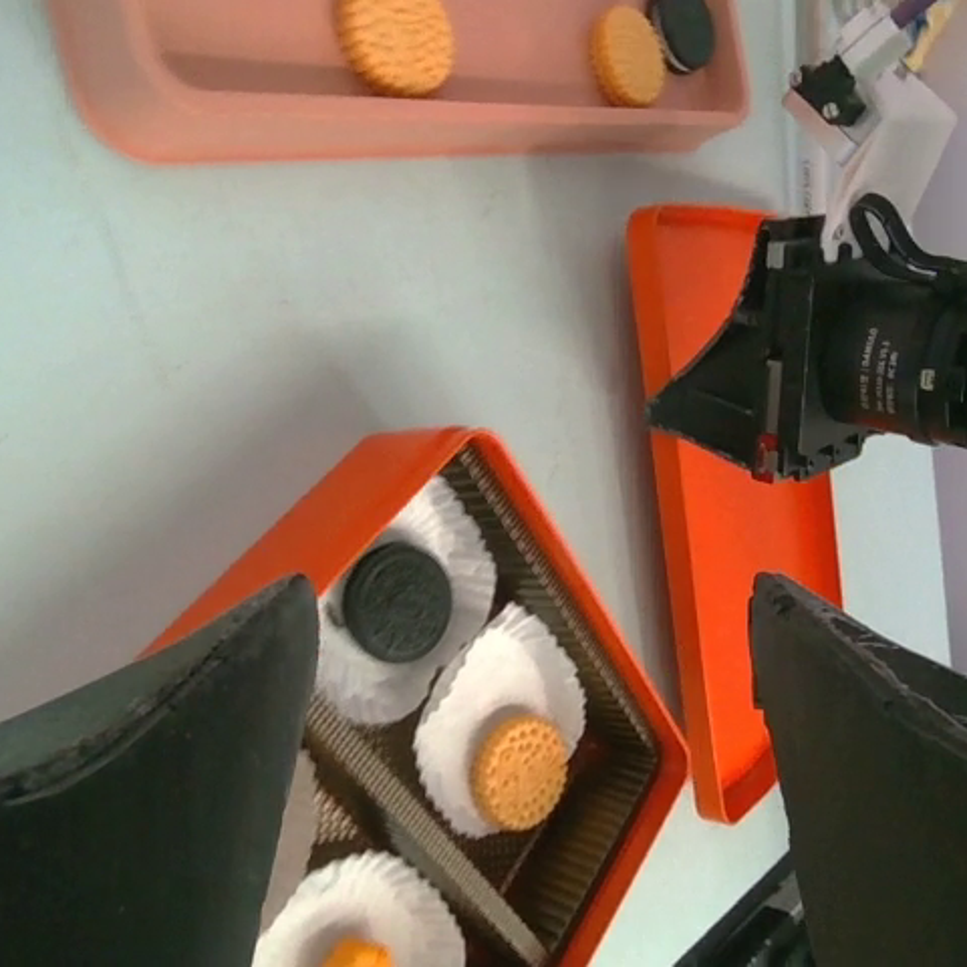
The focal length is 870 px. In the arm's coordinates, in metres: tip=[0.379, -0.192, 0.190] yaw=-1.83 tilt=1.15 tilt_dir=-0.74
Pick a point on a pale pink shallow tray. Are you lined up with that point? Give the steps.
Pale pink shallow tray: at (206, 79)
Going straight down, the gripper lands at: (131, 569)
Error right in the picture: about 0.011 m
Error up in the picture: about 0.160 m
Picture right, in the arm's axes = (cos(yaw), sin(yaw)) = (cos(-1.83), sin(-1.83)) = (-0.256, -0.967)
Picture up, in the arm's axes = (-sin(yaw), cos(yaw)) = (0.967, -0.256)
Move = error right * picture right + error up * picture up = 0.011 * (-0.256, -0.967) + 0.160 * (0.967, -0.256) = (0.152, -0.052) m
Goal = tip + move = (0.379, -0.192) + (0.152, -0.052) = (0.531, -0.244) m
Length of the move = sqrt(0.152^2 + (-0.052)^2) = 0.161 m
Lined up (within 0.02 m)? 0.161 >= 0.02, so no
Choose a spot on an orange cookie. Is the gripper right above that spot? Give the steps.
Orange cookie: at (413, 51)
Going straight down, the gripper lands at: (131, 569)
Error right in the picture: about 0.084 m
Error up in the picture: about 0.192 m
Picture right, in the arm's axes = (cos(yaw), sin(yaw)) = (cos(-1.83), sin(-1.83)) = (-0.256, -0.967)
Picture up, in the arm's axes = (-sin(yaw), cos(yaw)) = (0.967, -0.256)
Move = error right * picture right + error up * picture up = 0.084 * (-0.256, -0.967) + 0.192 * (0.967, -0.256) = (0.164, -0.130) m
Goal = tip + move = (0.379, -0.192) + (0.164, -0.130) = (0.543, -0.322) m
Length of the move = sqrt(0.164^2 + (-0.130)^2) = 0.209 m
Lined up (within 0.02 m)? 0.209 >= 0.02, so no
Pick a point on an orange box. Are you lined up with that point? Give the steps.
Orange box: at (746, 528)
Going straight down, the gripper lands at: (131, 569)
Error right in the picture: about 0.345 m
Error up in the picture: about 0.016 m
Picture right, in the arm's axes = (cos(yaw), sin(yaw)) = (cos(-1.83), sin(-1.83)) = (-0.256, -0.967)
Picture up, in the arm's axes = (-sin(yaw), cos(yaw)) = (0.967, -0.256)
Move = error right * picture right + error up * picture up = 0.345 * (-0.256, -0.967) + 0.016 * (0.967, -0.256) = (-0.073, -0.338) m
Goal = tip + move = (0.379, -0.192) + (-0.073, -0.338) = (0.306, -0.530) m
Length of the move = sqrt((-0.073)^2 + (-0.338)^2) = 0.346 m
Lined up (within 0.02 m)? 0.346 >= 0.02, so no
